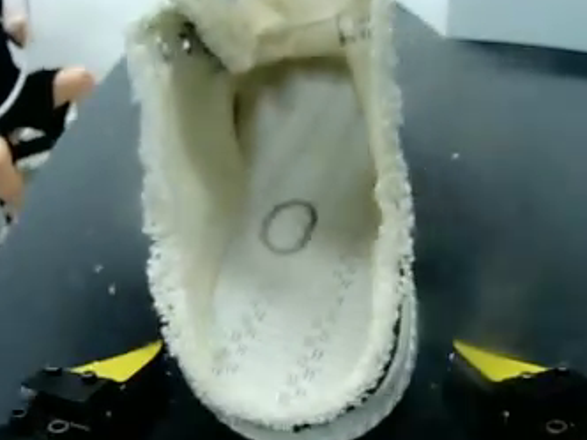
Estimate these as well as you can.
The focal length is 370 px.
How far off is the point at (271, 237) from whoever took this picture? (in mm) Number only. 157
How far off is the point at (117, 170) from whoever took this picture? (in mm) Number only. 223
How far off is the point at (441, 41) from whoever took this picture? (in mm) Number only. 325
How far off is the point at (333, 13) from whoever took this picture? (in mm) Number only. 163
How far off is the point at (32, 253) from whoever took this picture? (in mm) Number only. 181
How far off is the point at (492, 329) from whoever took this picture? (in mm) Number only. 125
